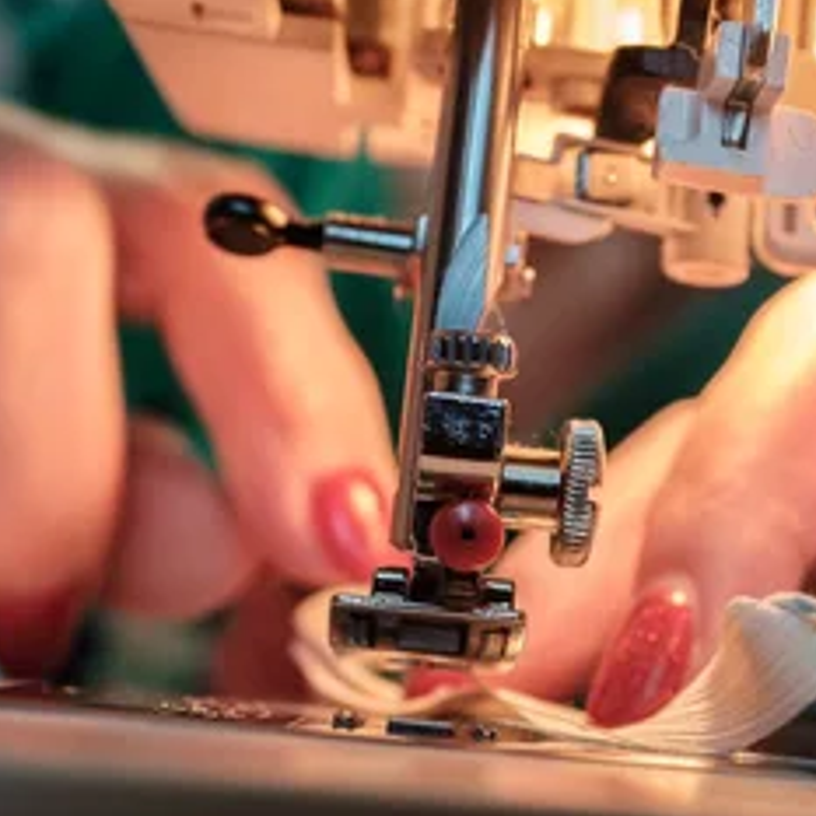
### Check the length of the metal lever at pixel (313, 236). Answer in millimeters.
Roughly 23 mm

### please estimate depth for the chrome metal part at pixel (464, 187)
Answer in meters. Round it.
Roughly 0.25 m

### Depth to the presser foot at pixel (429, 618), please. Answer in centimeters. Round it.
Roughly 24 cm

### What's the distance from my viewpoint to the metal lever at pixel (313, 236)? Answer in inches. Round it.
Roughly 10 in

